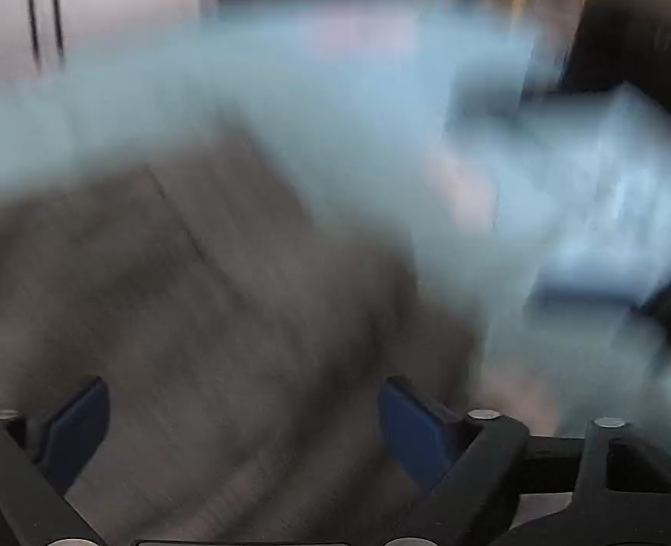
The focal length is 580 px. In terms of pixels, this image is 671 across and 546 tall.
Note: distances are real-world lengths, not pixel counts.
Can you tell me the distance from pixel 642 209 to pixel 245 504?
43.6 cm

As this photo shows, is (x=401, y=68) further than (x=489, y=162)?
Yes

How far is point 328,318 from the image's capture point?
29.5cm

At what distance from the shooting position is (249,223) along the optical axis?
0.316m

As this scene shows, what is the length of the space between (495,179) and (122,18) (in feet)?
3.836

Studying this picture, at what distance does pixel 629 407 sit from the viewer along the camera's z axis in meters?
0.307

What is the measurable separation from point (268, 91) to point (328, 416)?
1.255 ft

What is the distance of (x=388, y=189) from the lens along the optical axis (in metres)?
0.438

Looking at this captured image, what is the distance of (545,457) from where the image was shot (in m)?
0.093

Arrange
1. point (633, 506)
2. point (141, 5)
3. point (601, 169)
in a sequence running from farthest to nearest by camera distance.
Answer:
1. point (141, 5)
2. point (601, 169)
3. point (633, 506)

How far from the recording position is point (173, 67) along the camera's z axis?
0.583 metres

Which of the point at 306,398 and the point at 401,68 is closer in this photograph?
the point at 306,398

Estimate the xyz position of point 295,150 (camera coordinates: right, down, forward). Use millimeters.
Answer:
(-32, -99, 459)

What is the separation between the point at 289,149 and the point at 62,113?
8.77 inches

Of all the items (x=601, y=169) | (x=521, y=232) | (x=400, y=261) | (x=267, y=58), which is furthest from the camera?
(x=267, y=58)

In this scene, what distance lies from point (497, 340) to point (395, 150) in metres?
0.211

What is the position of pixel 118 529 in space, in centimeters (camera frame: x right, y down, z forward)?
(-8.4, 10.6, 20.7)

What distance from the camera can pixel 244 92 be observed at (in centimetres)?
54.1

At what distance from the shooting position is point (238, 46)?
25.29 inches

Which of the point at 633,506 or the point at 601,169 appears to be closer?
the point at 633,506

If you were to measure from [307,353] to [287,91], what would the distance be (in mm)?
351

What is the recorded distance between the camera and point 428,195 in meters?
0.442

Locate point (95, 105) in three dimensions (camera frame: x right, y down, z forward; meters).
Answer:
(-0.226, -0.160, 0.501)
